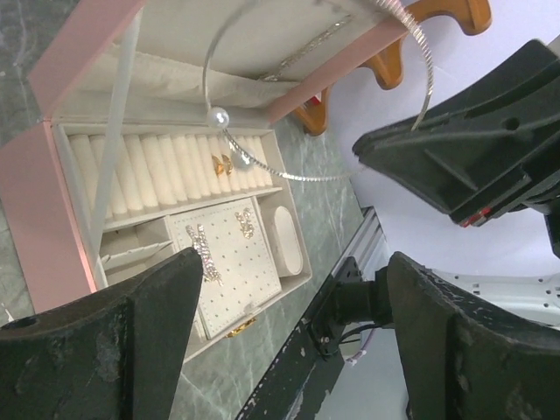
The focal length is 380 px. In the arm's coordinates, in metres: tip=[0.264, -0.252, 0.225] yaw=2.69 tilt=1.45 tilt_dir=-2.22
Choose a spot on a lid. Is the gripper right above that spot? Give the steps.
Lid: at (290, 32)
Where the gripper would land: (33, 311)
Offset right in the image ~ 0.039 m
Offset up in the image ~ 0.195 m
Image right, in the arm's axes = (cos(yaw), sin(yaw)) = (cos(2.69), sin(2.69)) = (-0.900, 0.436)
Image up, in the arm's axes = (-sin(yaw), cos(yaw)) = (-0.436, -0.900)
Move = offset right * image right + offset up * image up = 0.039 * (-0.900, 0.436) + 0.195 * (-0.436, -0.900) = (-0.120, -0.158) m
Target = tip + move = (0.264, -0.252) + (-0.120, -0.158) = (0.144, -0.410) m
Distance to move = sqrt((-0.120)**2 + (-0.158)**2) = 0.198 m
Lined up (within 0.02 m)? 0.198 >= 0.02, so no
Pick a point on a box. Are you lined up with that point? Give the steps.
Box: at (71, 267)
Where the gripper would land: (33, 311)
Offset right in the image ~ -0.013 m, after correcting for the viewing angle (in raw pixels, the point is right of the landing spot)
Offset up in the image ~ 0.017 m
Image right, in the arm's axes = (cos(yaw), sin(yaw)) = (cos(2.69), sin(2.69)) = (-0.900, 0.436)
Image up, in the arm's axes = (-sin(yaw), cos(yaw)) = (-0.436, -0.900)
Move = offset right * image right + offset up * image up = -0.013 * (-0.900, 0.436) + 0.017 * (-0.436, -0.900) = (0.004, -0.021) m
Target = tip + move = (0.264, -0.252) + (0.004, -0.021) = (0.268, -0.273) m
Distance to move = sqrt(0.004**2 + (-0.021)**2) = 0.021 m
Lined up (within 0.02 m)? 0.021 >= 0.02, so no
